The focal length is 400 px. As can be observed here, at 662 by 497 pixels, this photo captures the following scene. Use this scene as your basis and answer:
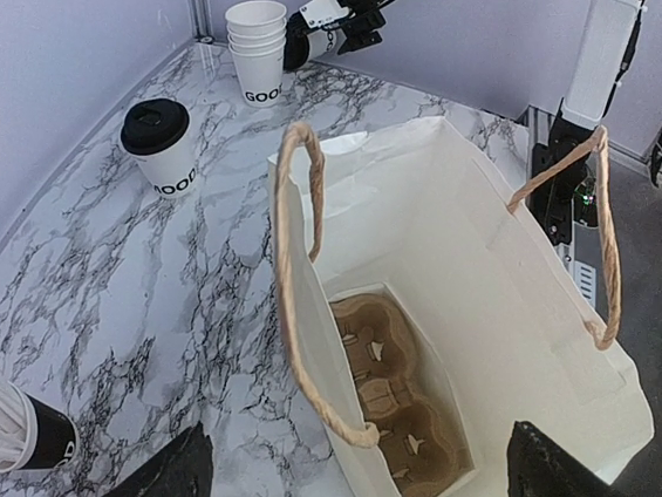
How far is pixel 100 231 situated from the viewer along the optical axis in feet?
1.601

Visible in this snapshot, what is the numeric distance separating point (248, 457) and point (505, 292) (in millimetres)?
295

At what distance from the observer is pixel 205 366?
40.3cm

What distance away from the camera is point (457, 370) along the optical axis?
32.6cm

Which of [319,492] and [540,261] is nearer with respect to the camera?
[540,261]

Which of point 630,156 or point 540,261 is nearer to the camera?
point 540,261

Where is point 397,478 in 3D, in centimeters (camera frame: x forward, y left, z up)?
(33.8, -6.2, -22.5)

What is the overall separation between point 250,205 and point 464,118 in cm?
38.9

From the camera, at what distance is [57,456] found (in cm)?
29.8

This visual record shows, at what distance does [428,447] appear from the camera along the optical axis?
33.7cm

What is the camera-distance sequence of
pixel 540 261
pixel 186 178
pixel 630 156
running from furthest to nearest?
pixel 630 156, pixel 186 178, pixel 540 261

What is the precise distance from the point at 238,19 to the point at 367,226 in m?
0.422

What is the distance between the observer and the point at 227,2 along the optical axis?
2.355 ft

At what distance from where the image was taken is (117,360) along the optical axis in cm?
39.9

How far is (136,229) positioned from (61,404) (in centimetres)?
24.8

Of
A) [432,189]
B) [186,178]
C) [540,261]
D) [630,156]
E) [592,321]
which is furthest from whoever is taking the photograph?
[630,156]

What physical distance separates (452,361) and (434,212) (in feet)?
0.476

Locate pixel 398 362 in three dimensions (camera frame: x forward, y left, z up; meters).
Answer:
(0.377, -0.066, -0.113)

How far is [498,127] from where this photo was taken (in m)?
0.621

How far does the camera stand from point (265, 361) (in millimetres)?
409

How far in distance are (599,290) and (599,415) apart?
1.273 ft

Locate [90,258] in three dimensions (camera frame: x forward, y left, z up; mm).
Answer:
(465, 323, -14)

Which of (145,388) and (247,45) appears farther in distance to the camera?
(247,45)
